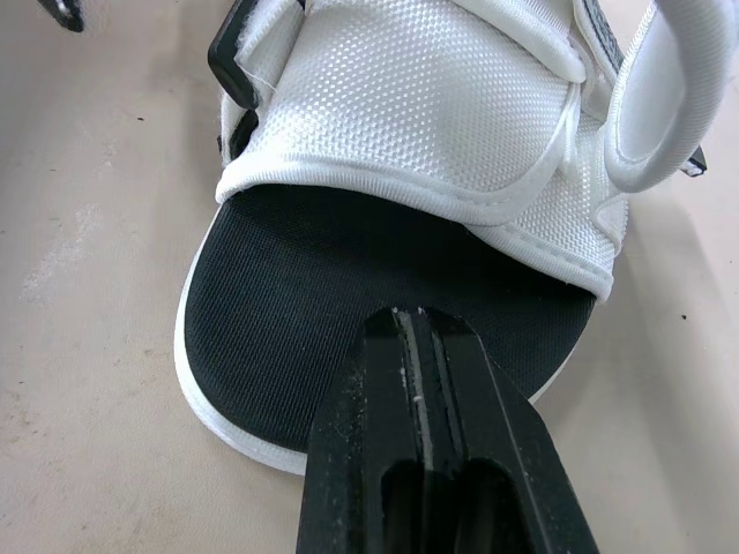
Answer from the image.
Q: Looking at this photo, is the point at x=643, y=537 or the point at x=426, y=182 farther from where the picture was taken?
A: point at x=643, y=537
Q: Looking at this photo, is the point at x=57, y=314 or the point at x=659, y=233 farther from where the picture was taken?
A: point at x=659, y=233
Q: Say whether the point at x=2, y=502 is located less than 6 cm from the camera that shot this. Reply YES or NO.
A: NO
